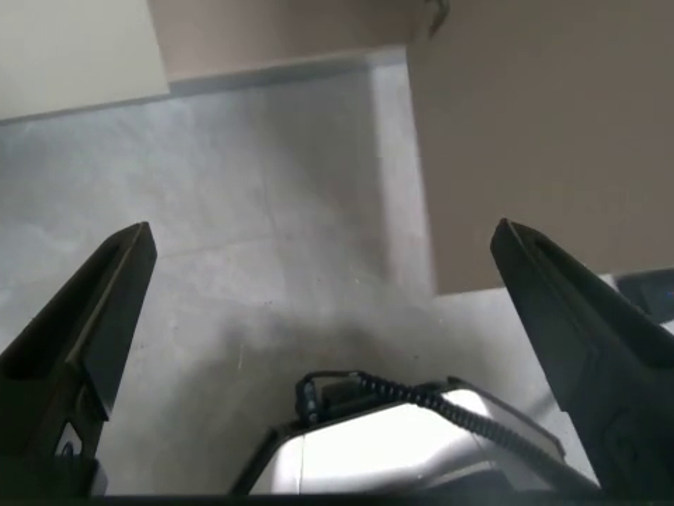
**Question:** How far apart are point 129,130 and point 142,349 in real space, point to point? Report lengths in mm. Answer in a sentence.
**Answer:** Point 129,130 and point 142,349 are 342 mm apart.

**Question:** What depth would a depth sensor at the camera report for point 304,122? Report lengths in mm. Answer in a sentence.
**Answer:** From the lens, point 304,122 is about 750 mm away.

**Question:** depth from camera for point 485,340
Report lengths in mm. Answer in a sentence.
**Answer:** The distance between the lens and point 485,340 is 815 mm.

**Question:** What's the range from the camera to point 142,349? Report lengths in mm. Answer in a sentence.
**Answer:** The estimated depth of point 142,349 from the camera is 675 mm.

